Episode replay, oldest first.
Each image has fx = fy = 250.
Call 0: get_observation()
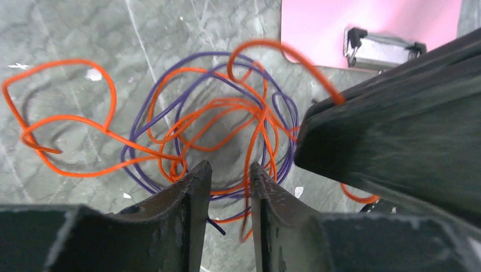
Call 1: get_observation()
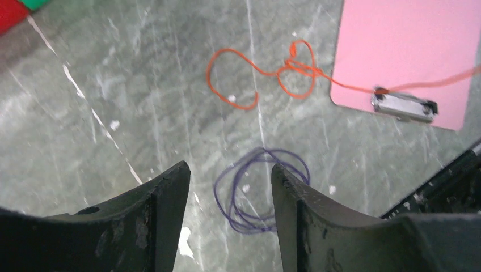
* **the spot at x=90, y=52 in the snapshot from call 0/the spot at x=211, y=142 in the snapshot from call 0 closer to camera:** spot at x=90, y=52 in the snapshot from call 0
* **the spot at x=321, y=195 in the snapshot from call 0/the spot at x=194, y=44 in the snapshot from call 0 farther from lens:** spot at x=321, y=195 in the snapshot from call 0
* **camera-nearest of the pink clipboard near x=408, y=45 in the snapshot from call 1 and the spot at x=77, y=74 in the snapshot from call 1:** spot at x=77, y=74 in the snapshot from call 1
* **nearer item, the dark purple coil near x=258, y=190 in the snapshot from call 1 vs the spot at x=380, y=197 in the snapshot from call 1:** dark purple coil near x=258, y=190 in the snapshot from call 1
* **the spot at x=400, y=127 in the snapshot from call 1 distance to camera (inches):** 12.1
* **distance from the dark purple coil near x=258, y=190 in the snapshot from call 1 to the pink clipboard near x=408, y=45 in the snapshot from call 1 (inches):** 10.1
